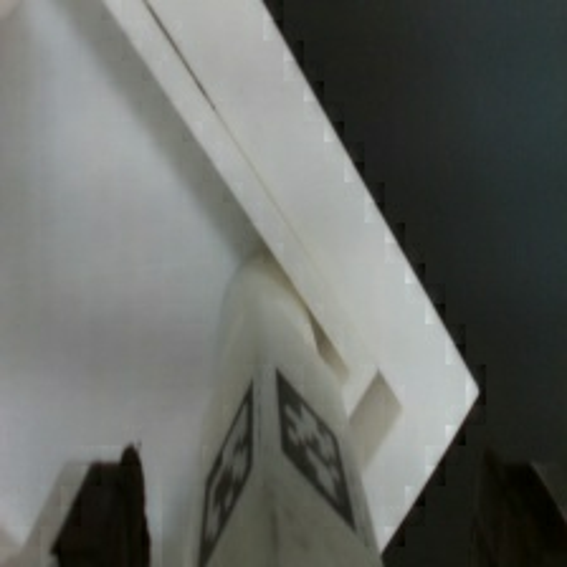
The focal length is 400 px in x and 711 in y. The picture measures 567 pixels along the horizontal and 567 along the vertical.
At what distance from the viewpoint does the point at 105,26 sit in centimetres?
12.6

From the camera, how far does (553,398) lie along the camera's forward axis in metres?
0.176

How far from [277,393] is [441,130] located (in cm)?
9.5

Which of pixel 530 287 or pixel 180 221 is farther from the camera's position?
pixel 530 287

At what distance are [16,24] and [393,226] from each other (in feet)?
0.431

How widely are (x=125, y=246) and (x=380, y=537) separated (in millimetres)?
108

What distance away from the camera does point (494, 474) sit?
7.8cm

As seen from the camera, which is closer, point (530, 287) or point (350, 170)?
point (350, 170)

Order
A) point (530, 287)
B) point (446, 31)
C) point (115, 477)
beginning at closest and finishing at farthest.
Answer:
point (115, 477) → point (446, 31) → point (530, 287)

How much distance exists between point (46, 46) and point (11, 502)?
0.329 feet

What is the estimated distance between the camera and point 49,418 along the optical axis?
15.0cm

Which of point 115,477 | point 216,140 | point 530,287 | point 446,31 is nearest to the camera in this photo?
point 115,477

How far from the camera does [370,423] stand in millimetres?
136

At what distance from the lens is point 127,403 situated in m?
0.153

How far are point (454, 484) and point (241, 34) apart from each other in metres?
0.145

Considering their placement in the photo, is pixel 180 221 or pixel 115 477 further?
pixel 180 221

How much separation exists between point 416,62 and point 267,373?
0.090 metres

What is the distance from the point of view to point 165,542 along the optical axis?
6.60 inches

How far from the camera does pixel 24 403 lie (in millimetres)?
148

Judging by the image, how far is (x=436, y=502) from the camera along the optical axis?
18.1 centimetres

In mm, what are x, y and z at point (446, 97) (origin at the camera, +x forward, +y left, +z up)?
(144, -57, 37)

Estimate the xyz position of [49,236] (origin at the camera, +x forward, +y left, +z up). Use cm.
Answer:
(13.7, 8.1, 0.8)

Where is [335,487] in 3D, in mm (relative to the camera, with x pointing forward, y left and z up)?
(83, -10, -24)
